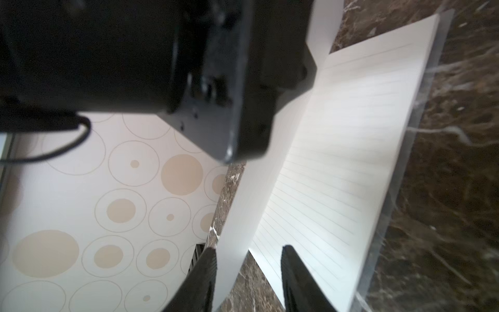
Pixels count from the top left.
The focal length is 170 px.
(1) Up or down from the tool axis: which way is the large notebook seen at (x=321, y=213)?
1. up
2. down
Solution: 2
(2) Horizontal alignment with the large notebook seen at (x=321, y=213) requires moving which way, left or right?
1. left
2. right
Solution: 2
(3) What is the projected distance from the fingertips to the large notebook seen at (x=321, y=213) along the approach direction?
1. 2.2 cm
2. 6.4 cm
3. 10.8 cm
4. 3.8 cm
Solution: 2
